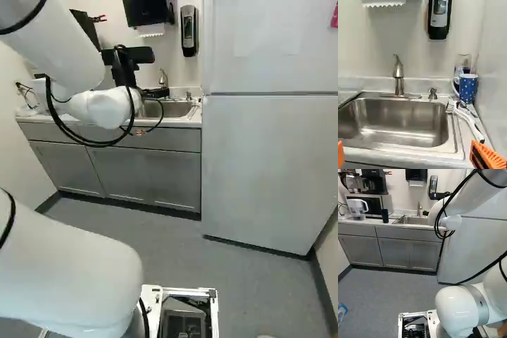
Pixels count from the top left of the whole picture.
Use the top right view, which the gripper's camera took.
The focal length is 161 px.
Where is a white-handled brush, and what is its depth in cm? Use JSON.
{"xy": [470, 120], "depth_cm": 63.0}
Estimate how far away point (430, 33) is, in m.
0.81
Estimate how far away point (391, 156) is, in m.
0.49
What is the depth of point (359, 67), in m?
1.05
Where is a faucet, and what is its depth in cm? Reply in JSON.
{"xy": [398, 77], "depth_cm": 92.1}
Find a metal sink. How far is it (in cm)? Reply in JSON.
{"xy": [398, 124], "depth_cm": 96.0}
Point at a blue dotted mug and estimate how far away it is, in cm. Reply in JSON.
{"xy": [466, 89], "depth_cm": 79.5}
